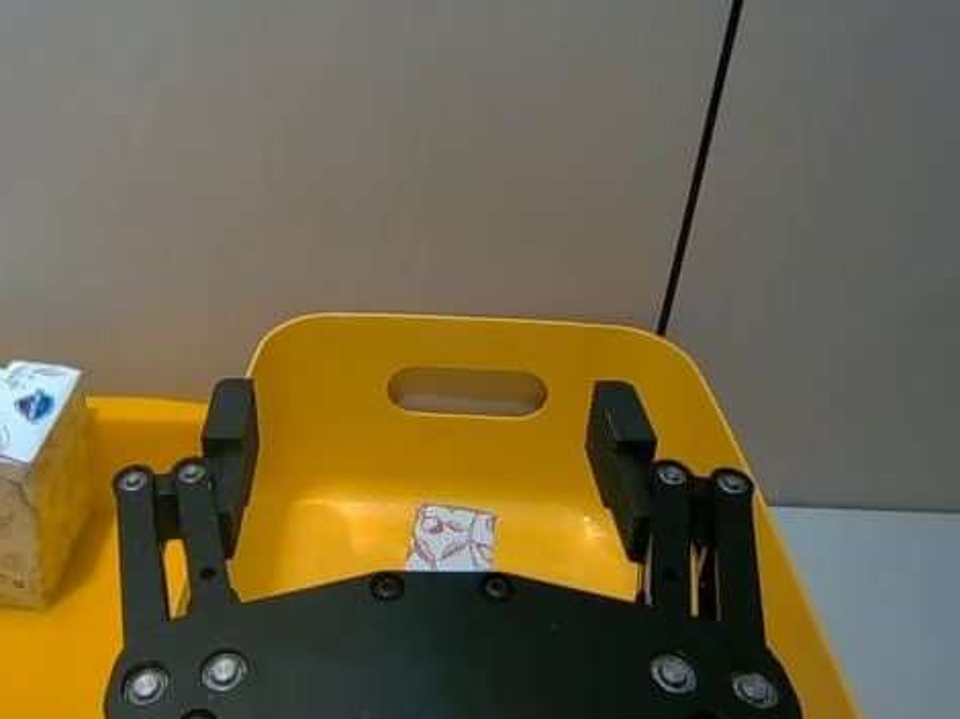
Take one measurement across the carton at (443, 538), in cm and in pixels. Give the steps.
Actual span ≈ 3.6 cm
Opposite edges: (409, 538), (493, 538)
Span in the image = 493 - 409 = 84 px
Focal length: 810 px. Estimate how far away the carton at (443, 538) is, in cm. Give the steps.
Depth = focal length * actual span / span in the image = 810 * 3.6 / 84 = 34.7 cm
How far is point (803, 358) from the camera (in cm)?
39.3
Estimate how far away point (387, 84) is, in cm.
33.3
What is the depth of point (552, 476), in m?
0.43
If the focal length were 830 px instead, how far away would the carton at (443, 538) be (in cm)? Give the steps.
Depth = focal length * actual span / span in the image = 830 * 3.6 / 84 = 35.6 cm
